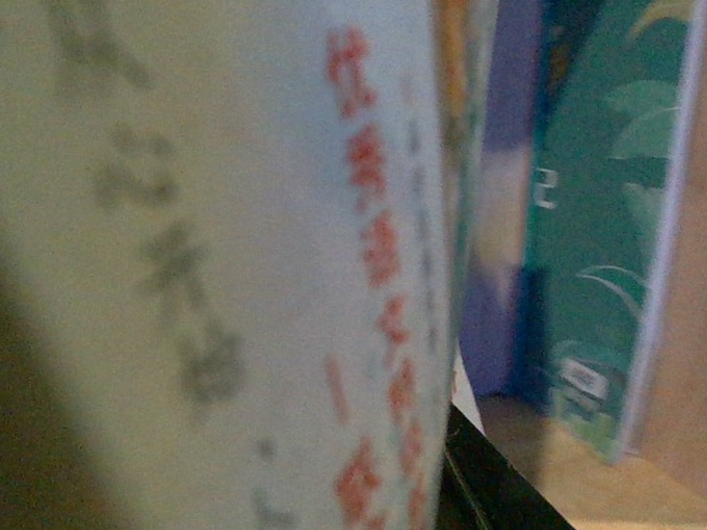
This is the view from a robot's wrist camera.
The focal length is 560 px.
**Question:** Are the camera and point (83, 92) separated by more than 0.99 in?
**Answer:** Yep

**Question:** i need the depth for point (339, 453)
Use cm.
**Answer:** 7

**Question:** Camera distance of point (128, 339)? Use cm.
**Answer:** 6

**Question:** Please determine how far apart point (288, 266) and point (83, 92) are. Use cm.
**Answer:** 3

